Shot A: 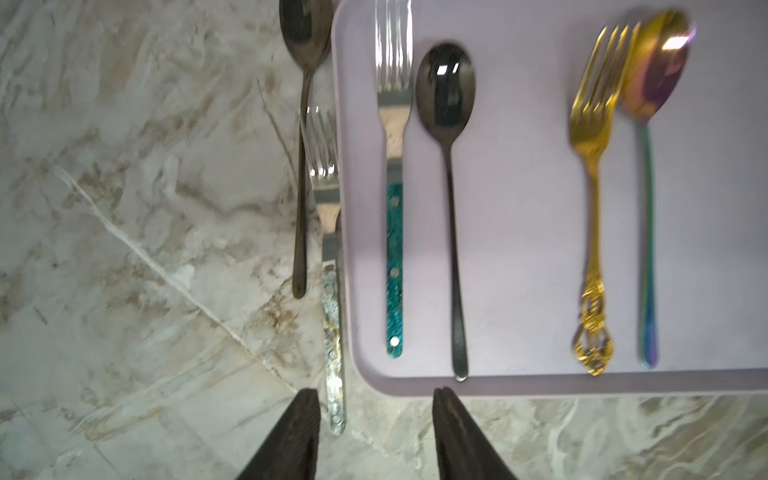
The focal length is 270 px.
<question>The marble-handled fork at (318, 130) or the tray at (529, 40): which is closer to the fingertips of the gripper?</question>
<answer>marble-handled fork</answer>
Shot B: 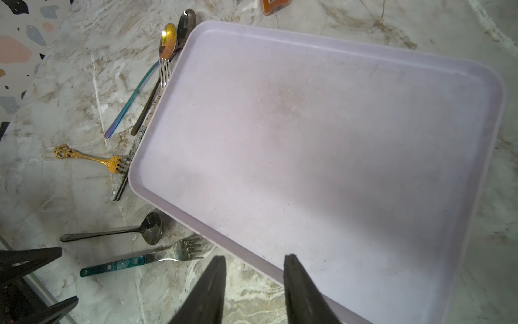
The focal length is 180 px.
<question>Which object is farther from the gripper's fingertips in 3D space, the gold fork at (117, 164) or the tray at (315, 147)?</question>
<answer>gold fork</answer>
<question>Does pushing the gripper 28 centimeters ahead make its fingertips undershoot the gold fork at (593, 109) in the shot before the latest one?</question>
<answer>nope</answer>
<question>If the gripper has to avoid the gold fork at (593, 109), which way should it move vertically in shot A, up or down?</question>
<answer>down</answer>
